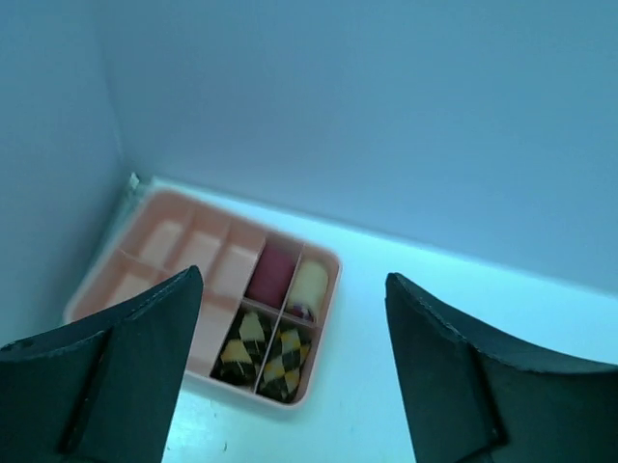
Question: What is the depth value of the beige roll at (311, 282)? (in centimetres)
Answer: ~57.4 centimetres

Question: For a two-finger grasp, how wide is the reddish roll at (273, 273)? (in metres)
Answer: ~0.057 metres

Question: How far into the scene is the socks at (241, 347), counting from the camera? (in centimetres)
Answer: ~49.9 centimetres

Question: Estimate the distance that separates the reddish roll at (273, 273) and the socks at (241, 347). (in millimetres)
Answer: ~118 millimetres

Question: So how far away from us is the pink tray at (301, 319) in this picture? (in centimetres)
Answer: ~54.1 centimetres

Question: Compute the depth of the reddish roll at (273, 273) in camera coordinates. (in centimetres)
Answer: ~56.4 centimetres

